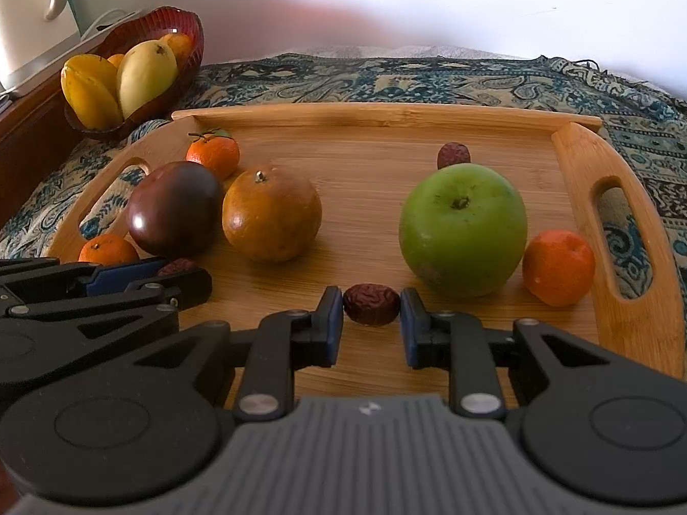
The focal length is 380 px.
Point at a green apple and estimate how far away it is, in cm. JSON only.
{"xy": [462, 225], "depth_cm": 14.8}
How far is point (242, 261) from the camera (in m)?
0.21
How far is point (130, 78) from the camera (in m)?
0.35
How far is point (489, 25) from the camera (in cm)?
48.7
